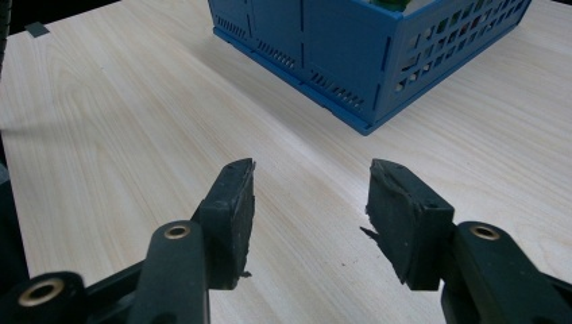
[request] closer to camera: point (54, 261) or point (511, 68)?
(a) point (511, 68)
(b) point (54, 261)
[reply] (b)
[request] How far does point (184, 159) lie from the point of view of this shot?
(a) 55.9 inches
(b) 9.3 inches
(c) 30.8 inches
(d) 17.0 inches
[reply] (b)
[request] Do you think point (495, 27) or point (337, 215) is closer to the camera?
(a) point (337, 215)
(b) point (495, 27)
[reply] (a)
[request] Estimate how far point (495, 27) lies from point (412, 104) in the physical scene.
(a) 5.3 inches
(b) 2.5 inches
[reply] (a)
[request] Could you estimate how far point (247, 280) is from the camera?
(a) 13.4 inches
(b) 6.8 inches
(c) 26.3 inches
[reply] (b)
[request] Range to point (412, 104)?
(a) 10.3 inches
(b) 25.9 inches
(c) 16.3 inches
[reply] (a)
